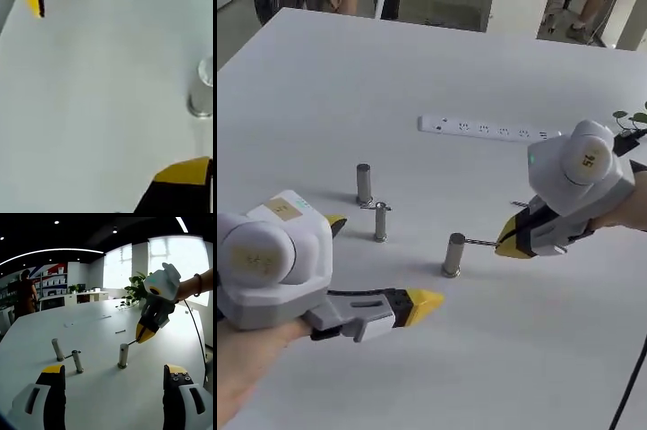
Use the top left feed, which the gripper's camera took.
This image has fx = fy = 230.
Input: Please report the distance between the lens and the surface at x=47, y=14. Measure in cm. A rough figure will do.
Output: 25 cm
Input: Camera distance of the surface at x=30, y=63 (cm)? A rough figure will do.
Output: 23 cm
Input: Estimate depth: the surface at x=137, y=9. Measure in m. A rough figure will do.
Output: 0.22 m
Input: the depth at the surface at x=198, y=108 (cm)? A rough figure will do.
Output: 16 cm
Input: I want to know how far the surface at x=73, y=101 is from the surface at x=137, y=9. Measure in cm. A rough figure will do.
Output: 11 cm
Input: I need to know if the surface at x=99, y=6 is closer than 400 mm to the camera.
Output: Yes
